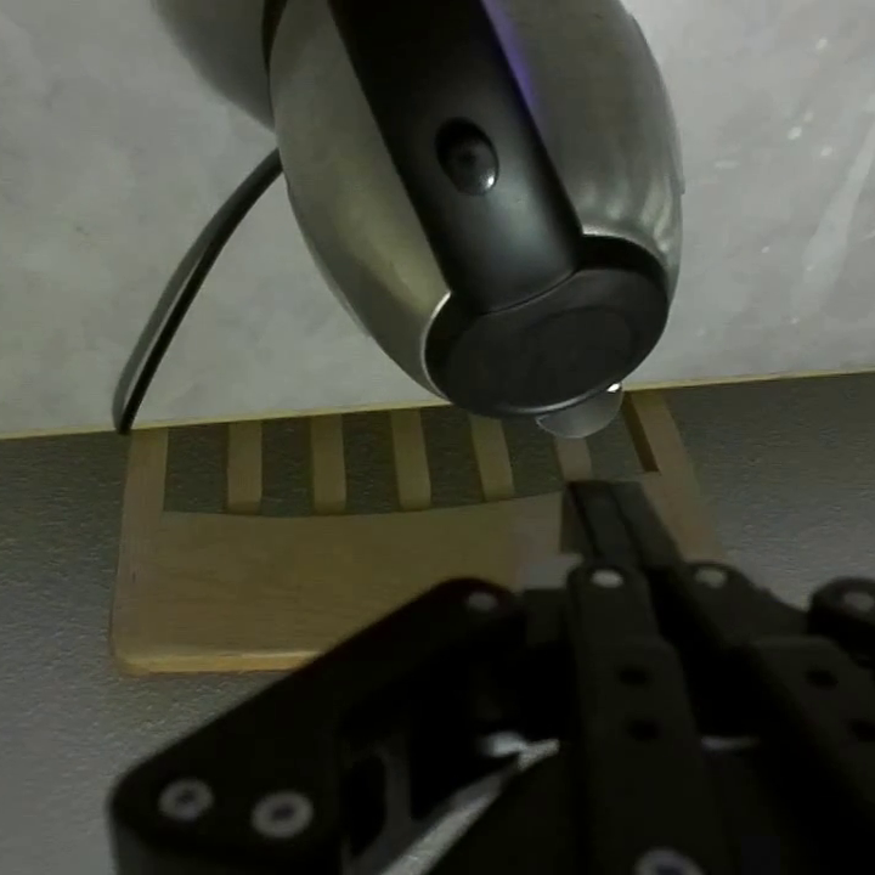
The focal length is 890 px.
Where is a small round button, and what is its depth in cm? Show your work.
Pixel: (468, 159)
Endpoints: (450, 122), (485, 192)
Apparent size = √((485 - 450)² + (192 - 122)²) = 78 px
True size ≈ 2.0 cm
Depth = focal length · true size / apparent size = 890 · 2.0 / 78 = 22.8 cm
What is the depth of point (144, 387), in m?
0.546
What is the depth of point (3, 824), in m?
0.534
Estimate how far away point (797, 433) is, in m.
0.737
